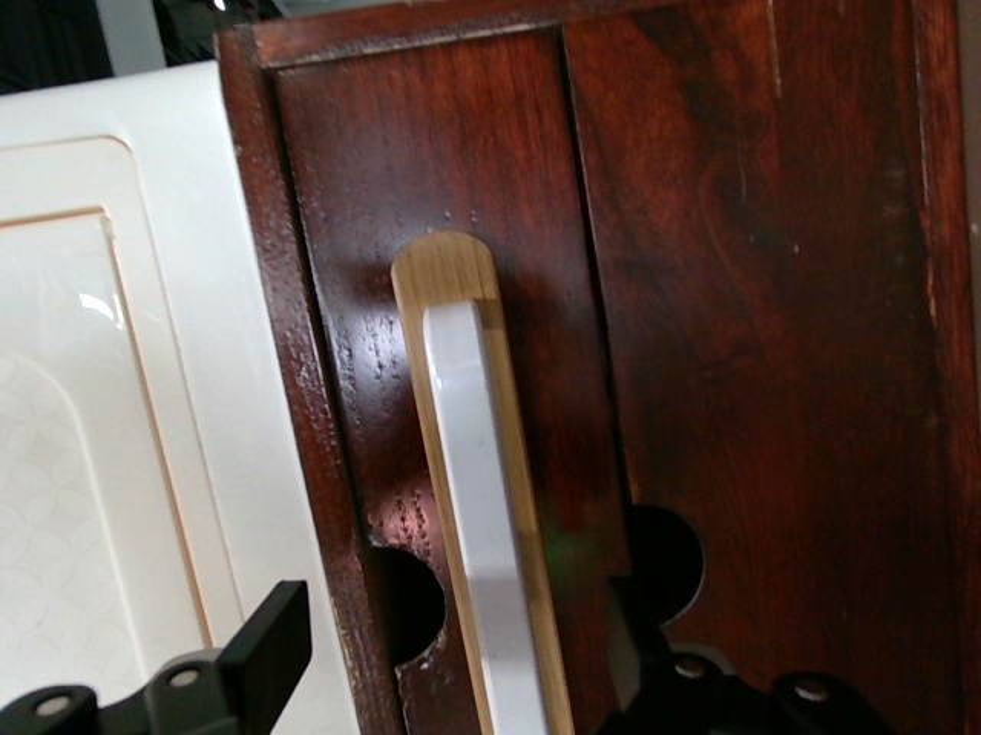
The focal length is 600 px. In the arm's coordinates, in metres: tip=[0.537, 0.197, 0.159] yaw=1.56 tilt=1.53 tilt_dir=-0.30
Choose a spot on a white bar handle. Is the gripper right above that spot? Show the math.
White bar handle: at (482, 522)
Going straight down, the gripper lands at: (521, 554)
Offset right in the picture ≈ -0.013 m
Offset up in the picture ≈ 0.021 m
Picture right, in the arm's axes = (cos(yaw), sin(yaw)) = (cos(1.56), sin(1.56)) = (0.011, 1.000)
Picture up, in the arm's axes = (-sin(yaw), cos(yaw)) = (-1.000, 0.011)
Move = offset right · picture right + offset up · picture up = -0.013 · (0.011, 1.000) + 0.021 · (-1.000, 0.011) = (-0.021, -0.013) m
New position = tip + move = (0.537, 0.197) + (-0.021, -0.013) = (0.516, 0.184) m
Length of the move = √((-0.021)² + (-0.013)²) = 0.025 m
Lined up (within 0.02 m)? 0.025 ≥ 0.02, so no
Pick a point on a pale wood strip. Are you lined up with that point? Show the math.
Pale wood strip: at (445, 277)
Going straight down, the gripper lands at: (521, 554)
Offset right in the picture ≈ -0.078 m
Offset up in the picture ≈ 0.009 m
Picture right, in the arm's axes = (cos(yaw), sin(yaw)) = (cos(1.56), sin(1.56)) = (0.011, 1.000)
Picture up, in the arm's axes = (-sin(yaw), cos(yaw)) = (-1.000, 0.011)
Move = offset right · picture right + offset up · picture up = -0.078 · (0.011, 1.000) + 0.009 · (-1.000, 0.011) = (-0.010, -0.078) m
New position = tip + move = (0.537, 0.197) + (-0.010, -0.078) = (0.527, 0.119) m
Length of the move = √((-0.010)² + (-0.078)²) = 0.079 m
Lined up (within 0.02 m)? 0.079 ≥ 0.02, so no
